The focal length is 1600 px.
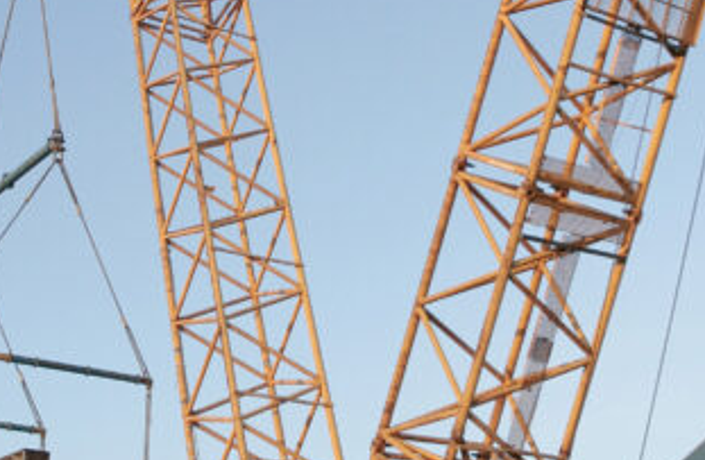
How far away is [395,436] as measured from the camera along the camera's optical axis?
89.6 ft

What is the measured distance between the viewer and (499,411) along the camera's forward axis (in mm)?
27015

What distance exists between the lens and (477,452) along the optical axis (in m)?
27.0

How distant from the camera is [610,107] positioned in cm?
2681

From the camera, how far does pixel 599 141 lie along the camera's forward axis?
2657 centimetres

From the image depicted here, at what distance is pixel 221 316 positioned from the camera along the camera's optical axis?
35.2 m

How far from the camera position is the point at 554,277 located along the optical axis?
2683cm

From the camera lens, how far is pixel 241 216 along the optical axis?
36.3 metres

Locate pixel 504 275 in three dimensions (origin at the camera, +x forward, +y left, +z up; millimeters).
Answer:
(26176, -2477, -738)

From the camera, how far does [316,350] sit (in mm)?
35526
